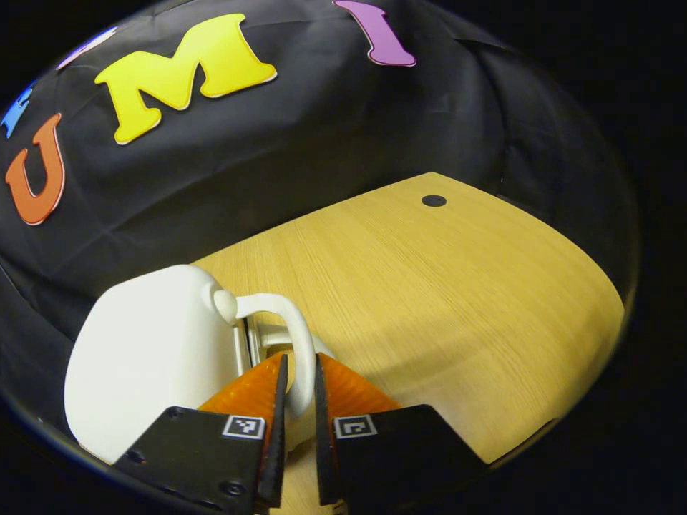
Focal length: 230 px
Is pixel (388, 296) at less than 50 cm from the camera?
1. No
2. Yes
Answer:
2.
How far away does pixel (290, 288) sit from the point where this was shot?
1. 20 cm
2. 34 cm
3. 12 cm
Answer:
2.
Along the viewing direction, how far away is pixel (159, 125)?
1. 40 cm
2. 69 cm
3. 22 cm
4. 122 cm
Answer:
3.
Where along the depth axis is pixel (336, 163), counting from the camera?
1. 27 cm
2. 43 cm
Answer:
2.
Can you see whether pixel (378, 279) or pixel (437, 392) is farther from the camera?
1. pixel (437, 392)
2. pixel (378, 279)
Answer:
2.
